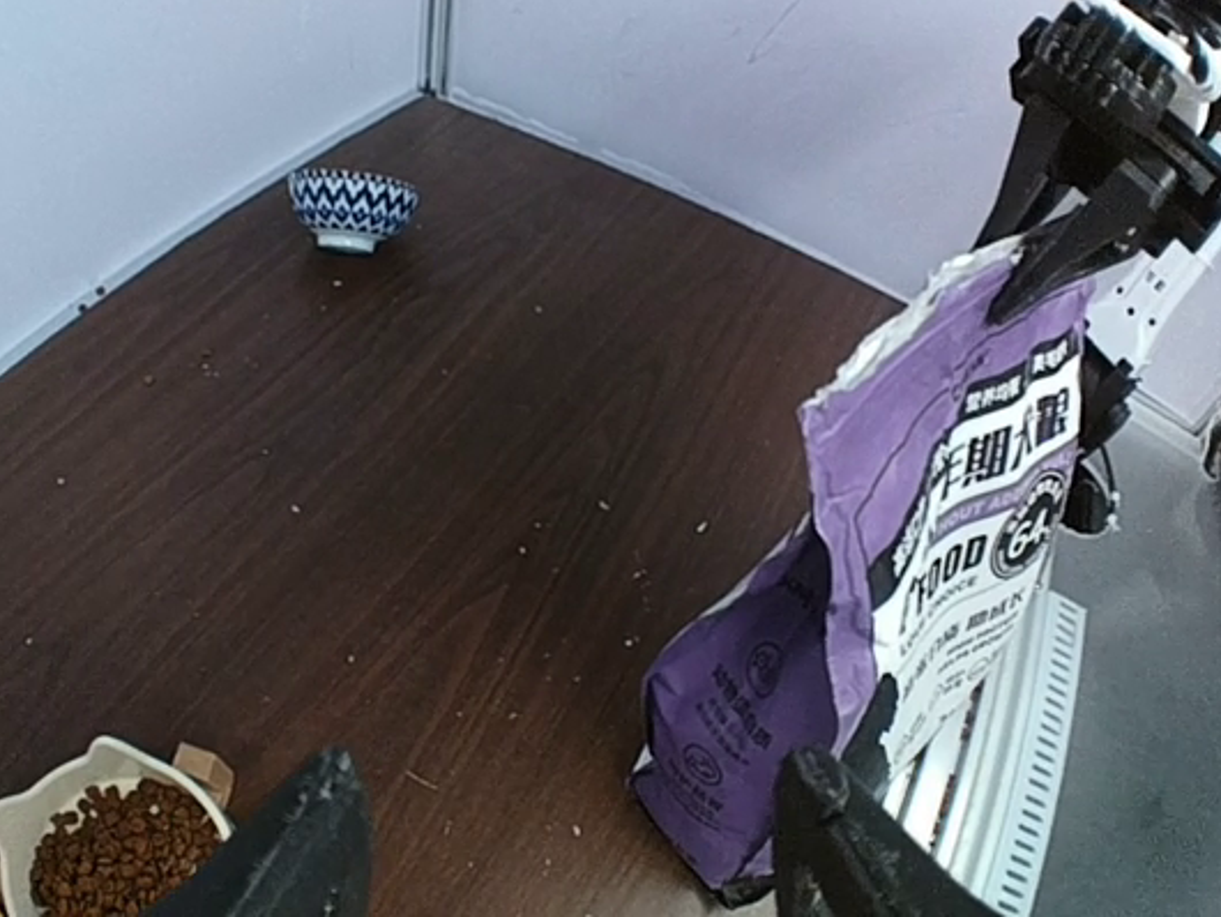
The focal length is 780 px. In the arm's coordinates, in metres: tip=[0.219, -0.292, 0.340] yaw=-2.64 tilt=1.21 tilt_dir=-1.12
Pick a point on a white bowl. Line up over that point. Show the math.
White bowl: at (19, 819)
Spot straight below the gripper: below the picture
Gap right in the picture ≈ -0.237 m
Gap up in the picture ≈ 0.013 m
Picture right, in the arm's axes = (cos(yaw), sin(yaw)) = (cos(-2.64), sin(-2.64)) = (-0.877, -0.481)
Picture up, in the arm's axes = (-sin(yaw), cos(yaw)) = (0.481, -0.877)
Move = gap right × picture right + gap up × picture up = -0.237 × (-0.877, -0.481) + 0.013 × (0.481, -0.877) = (0.214, 0.103) m
Goal = tip + move = (0.219, -0.292) + (0.214, 0.103) = (0.433, -0.189) m
Distance to move = √(0.214² + 0.103²) = 0.237 m
Lined up to begin with (within 0.02 m)? 0.237 ≥ 0.02, so no
